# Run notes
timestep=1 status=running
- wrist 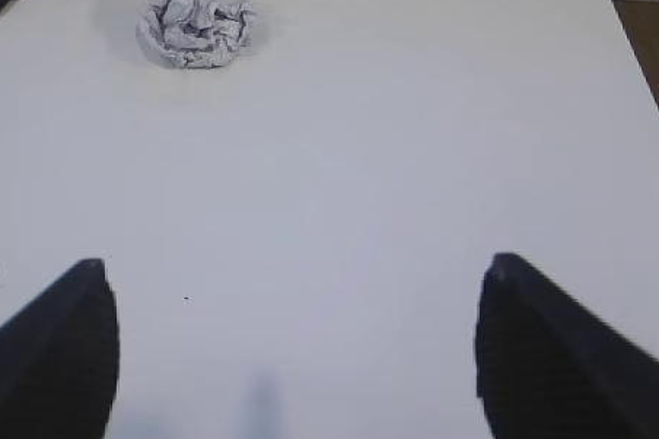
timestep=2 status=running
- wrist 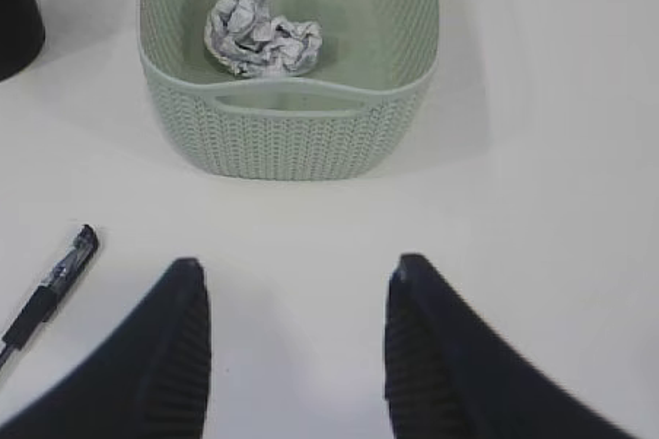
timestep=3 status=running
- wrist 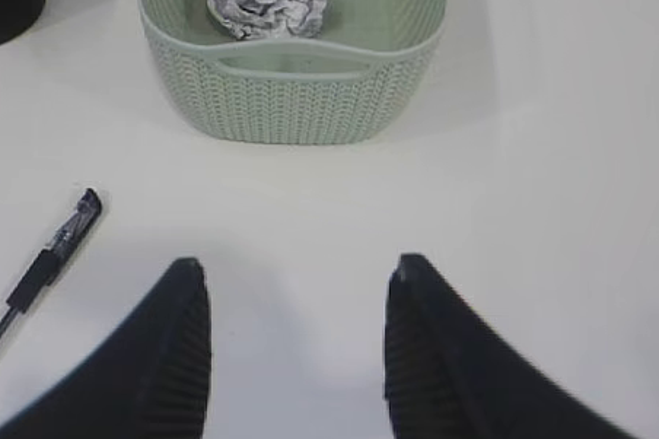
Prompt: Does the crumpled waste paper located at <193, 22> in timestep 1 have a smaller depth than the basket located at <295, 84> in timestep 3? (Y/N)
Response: N

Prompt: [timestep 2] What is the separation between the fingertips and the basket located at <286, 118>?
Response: approx. 21.7 centimetres

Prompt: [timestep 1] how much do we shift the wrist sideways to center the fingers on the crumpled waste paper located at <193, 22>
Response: left by 5.5 centimetres

